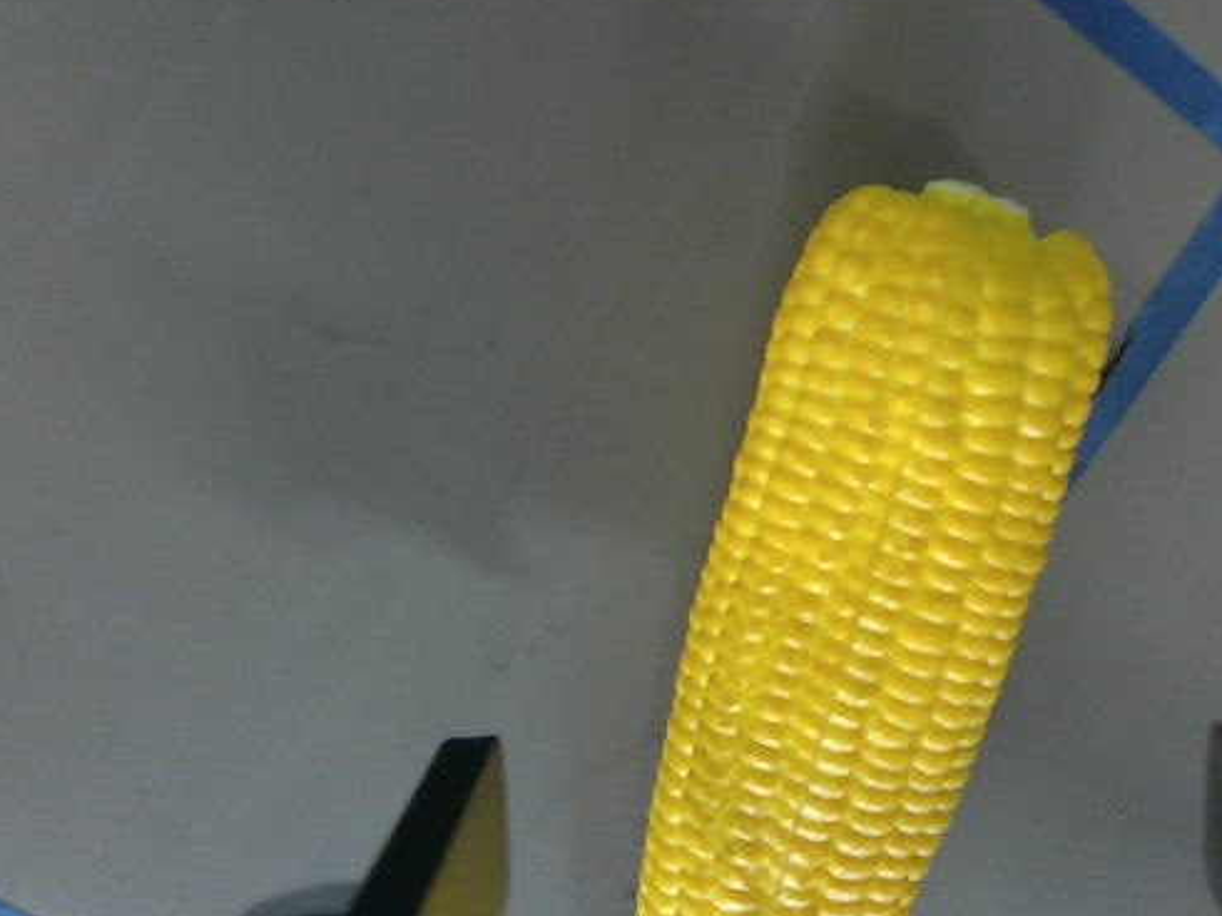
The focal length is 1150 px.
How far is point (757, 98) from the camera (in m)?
0.198
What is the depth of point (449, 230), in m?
0.193
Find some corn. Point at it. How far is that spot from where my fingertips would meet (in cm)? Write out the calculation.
Where the fingertips would meet: pixel (844, 758), depth ≈ 16.0 cm
Corn: pixel (934, 354), depth ≈ 16.1 cm
Forward = object depth - fingertip depth = 16.1 - 16.0 = 0.1 cm
Right of the fingertips ≈ 1.2 cm
Down from the fingertips ≈ -5.6 cm
Straight-line distance = √(forward² + right² + down²) = √(0.1² + 1.2² + (-5.6)²) = 5.7 cm
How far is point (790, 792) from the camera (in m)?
0.170
